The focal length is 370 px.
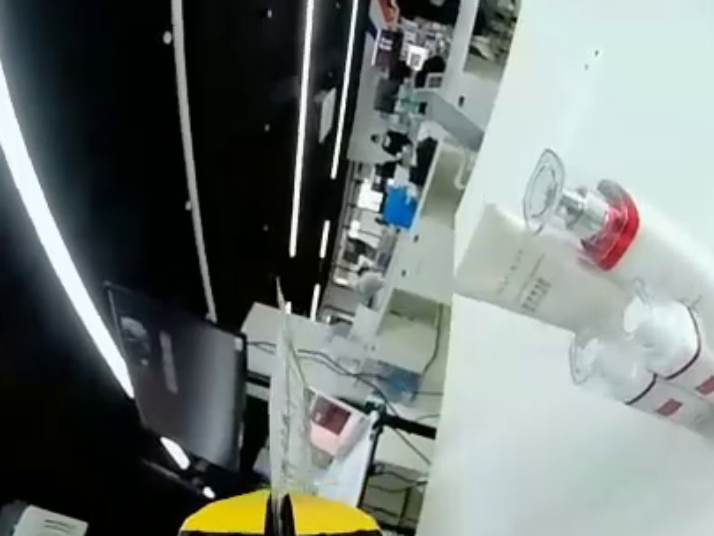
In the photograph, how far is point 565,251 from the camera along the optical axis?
17.4 centimetres

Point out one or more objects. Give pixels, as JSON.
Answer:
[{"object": "white tabletop", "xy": [602, 136]}, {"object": "thin pouch", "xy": [291, 411]}]

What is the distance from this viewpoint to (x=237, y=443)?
89.0 cm

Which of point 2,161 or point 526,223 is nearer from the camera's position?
point 526,223

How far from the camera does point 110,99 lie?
77.44 inches

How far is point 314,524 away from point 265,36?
4.547 metres

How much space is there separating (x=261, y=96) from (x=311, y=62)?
135.2 cm

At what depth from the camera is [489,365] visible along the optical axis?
1.911 ft

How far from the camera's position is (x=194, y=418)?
0.879 meters

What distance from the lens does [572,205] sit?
0.154m

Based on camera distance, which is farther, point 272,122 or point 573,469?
point 272,122

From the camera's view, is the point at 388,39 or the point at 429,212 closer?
the point at 429,212

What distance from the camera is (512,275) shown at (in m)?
0.192

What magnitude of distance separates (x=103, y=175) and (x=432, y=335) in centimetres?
350.6

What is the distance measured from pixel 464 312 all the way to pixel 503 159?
376 mm

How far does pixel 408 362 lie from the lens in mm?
3911

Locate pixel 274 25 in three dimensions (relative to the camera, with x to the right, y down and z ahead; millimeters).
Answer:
(-777, -2914, 3678)

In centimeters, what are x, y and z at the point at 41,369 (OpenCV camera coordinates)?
(-214.7, 62.6, 182.1)
